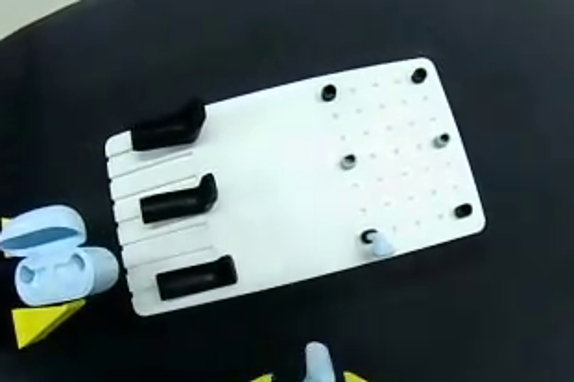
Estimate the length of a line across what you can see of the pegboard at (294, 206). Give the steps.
Actual span ~ 15.6 cm
Endpoints: (266, 91), (313, 278)
Span in pixels = sqrt((313 - 266)**2 + (278 - 91)**2) = 193 px
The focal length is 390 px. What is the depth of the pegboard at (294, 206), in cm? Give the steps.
Distance = focal length * actual span / span in pixels = 390 * 15.6 / 193 = 31.5 cm
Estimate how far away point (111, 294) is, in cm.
29.3
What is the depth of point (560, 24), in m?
0.33
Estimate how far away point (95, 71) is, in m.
0.31
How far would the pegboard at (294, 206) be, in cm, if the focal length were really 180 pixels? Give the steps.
Distance = focal length * actual span / span in pixels = 180 * 15.6 / 193 = 14.5 cm
